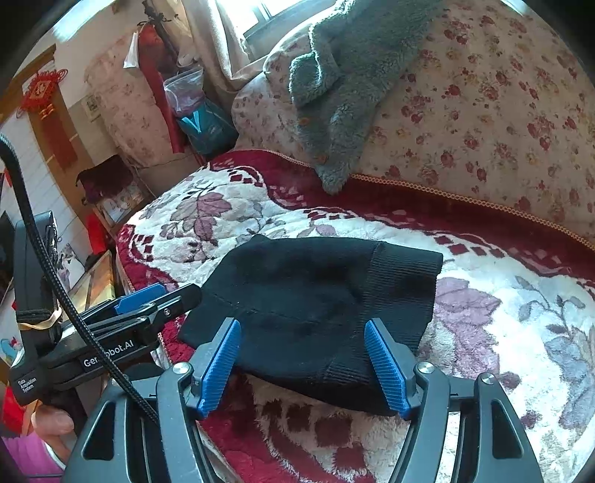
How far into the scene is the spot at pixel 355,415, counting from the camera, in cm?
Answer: Estimated at 15.5 centimeters.
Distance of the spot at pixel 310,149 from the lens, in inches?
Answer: The camera is 19.5 inches from the spot at pixel 310,149.
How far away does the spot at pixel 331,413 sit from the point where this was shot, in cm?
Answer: It's about 16.4 centimeters away.
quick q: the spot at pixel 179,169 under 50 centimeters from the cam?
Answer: no
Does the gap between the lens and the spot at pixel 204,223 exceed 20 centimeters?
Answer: yes
